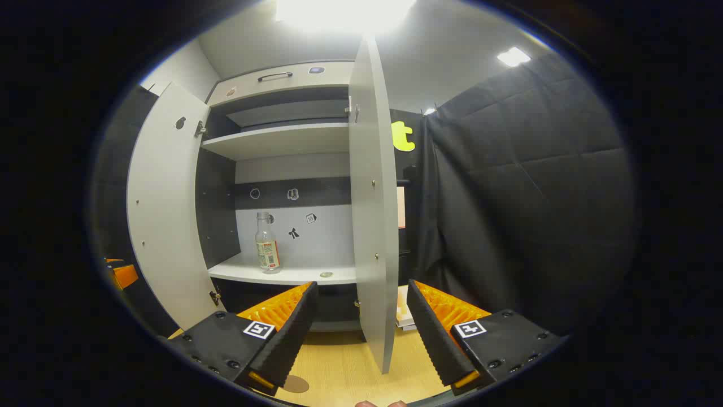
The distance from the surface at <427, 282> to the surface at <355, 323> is 66.9 centimeters.
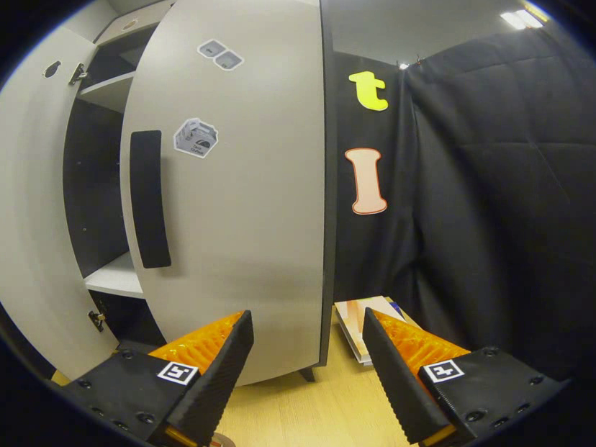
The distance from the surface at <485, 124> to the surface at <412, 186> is 49.0 centimeters.
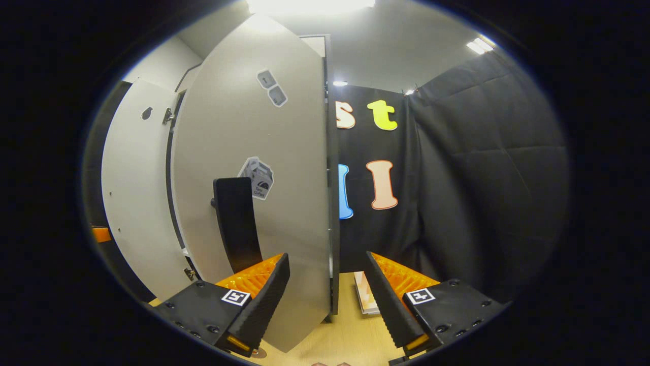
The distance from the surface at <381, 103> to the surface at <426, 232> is 102.2 centimeters.
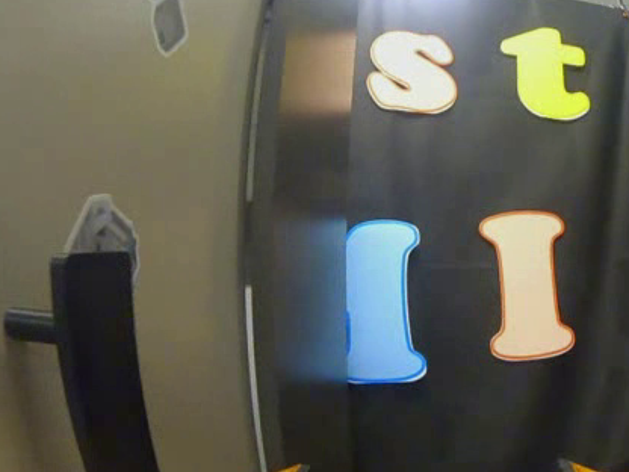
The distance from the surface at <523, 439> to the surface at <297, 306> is 69.0 centimeters.
